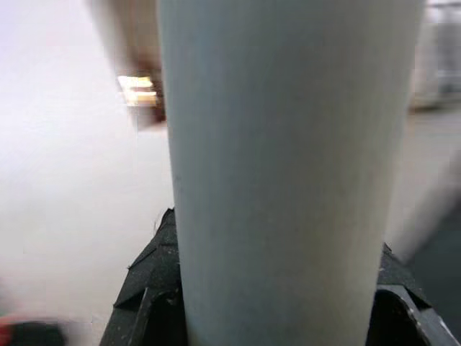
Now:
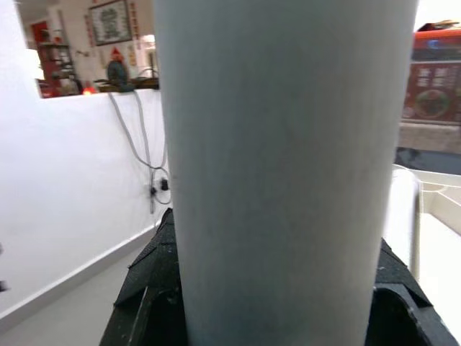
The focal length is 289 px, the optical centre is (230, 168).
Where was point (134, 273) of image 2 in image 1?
on the gripper
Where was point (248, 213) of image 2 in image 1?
moved
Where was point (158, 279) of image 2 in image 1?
on the gripper
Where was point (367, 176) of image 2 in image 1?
moved
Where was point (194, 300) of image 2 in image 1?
moved
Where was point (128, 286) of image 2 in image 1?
on the gripper
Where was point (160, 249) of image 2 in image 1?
on the gripper
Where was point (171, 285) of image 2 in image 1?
on the gripper
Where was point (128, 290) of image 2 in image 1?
on the gripper
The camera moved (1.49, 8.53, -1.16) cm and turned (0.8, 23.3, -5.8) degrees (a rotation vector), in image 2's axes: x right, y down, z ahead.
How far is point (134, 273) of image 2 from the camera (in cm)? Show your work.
In image 1: it moves with the camera, so can't triangulate
Estimated depth ≈ 6.6 cm
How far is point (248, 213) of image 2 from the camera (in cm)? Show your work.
In image 1: it moved, so can't triangulate
Estimated depth ≈ 5.2 cm
